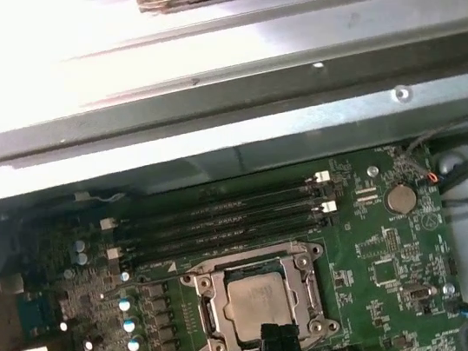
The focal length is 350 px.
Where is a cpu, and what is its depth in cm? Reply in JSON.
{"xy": [260, 301], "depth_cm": 23.6}
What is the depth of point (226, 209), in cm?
24.4
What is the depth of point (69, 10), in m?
0.271
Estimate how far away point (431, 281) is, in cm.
24.6
